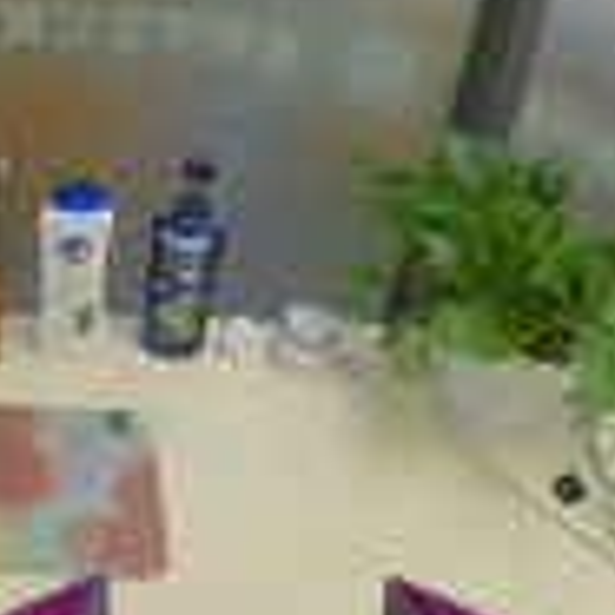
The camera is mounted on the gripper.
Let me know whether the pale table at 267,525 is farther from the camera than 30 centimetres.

yes

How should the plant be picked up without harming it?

Hold it by the pot, not the leaves.

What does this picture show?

It shows a pale tabletop with toiletry-style bottles, a small jar, a patterned mat and a leafy potted plant in front of a glass partition.

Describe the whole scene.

A light-coloured table stands against a frosted glass partition with pale lettering on it. A white bottle with a blue lid, a dark blue bottle, a small pale container and a green potted plant are lined up towards the back. A colourful patterned mat lies on the left, and the purple-and-grey tips of a gripper show at the bottom edge.

